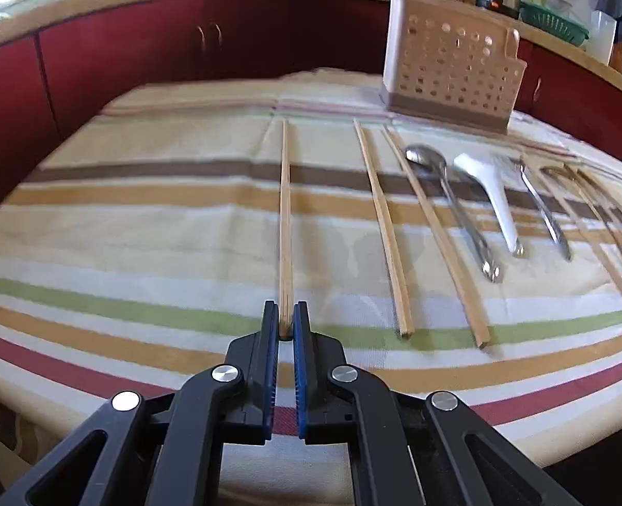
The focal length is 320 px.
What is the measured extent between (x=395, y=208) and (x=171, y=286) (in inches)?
5.95

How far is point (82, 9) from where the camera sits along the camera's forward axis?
0.319m

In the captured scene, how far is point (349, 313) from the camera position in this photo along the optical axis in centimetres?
15.2

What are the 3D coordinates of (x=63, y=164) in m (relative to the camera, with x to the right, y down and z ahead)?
(-0.242, -0.084, 0.234)

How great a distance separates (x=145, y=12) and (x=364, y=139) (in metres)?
0.558

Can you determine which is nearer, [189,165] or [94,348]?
[94,348]

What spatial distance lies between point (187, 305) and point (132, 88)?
1.998ft

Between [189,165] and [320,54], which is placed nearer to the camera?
[189,165]

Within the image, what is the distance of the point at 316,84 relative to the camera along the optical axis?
0.404 meters

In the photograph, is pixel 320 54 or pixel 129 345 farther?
pixel 320 54

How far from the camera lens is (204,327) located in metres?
0.140

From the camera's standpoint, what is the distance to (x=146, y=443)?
2.14 inches

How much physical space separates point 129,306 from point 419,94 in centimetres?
36.6

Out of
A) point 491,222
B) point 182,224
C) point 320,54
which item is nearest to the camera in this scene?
point 182,224

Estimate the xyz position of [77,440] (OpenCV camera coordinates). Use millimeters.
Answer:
(-45, 39, 42)

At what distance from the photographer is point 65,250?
16.1 cm

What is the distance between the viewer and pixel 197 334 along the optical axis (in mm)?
137

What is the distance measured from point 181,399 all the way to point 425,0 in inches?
15.34

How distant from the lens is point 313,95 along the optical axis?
1.207ft

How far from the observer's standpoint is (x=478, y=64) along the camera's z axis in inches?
11.52

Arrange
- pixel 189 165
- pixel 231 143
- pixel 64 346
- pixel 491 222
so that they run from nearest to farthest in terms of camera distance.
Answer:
pixel 64 346 → pixel 491 222 → pixel 189 165 → pixel 231 143

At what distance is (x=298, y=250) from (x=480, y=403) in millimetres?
127

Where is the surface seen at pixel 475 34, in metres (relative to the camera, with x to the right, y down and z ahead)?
(0.197, -0.244, 0.265)
